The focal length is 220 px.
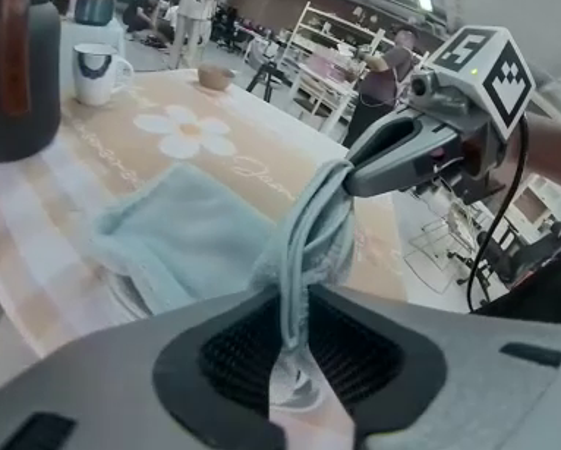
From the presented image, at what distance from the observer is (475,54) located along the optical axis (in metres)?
0.100

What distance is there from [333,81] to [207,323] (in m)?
2.749

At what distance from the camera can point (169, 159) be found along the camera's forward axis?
0.960ft

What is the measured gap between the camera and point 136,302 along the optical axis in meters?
0.168

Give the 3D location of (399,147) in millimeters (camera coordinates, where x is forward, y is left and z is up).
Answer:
(161, -99, 61)

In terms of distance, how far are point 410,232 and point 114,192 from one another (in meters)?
2.379

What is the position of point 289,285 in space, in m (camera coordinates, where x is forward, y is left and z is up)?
(0.119, -0.005, -0.032)

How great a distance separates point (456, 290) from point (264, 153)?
223.2 centimetres

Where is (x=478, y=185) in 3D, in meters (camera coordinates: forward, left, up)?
(0.175, -0.199, 0.030)

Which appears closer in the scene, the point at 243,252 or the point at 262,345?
the point at 262,345

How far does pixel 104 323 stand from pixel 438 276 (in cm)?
228.2

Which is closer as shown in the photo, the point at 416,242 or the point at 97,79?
the point at 97,79

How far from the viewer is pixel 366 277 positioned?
307 millimetres

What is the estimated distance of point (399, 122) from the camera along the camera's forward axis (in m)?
0.182

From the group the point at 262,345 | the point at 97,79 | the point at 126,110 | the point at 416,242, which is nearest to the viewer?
the point at 262,345

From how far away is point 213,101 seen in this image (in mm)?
472

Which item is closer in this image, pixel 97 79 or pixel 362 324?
pixel 362 324

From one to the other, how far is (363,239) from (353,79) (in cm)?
255.1

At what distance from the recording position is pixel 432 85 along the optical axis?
145 millimetres

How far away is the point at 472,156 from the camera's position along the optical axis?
144 mm

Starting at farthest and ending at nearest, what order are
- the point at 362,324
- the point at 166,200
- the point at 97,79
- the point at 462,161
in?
the point at 97,79
the point at 166,200
the point at 462,161
the point at 362,324

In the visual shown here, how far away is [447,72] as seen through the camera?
125 millimetres

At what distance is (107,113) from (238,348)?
40.8 cm
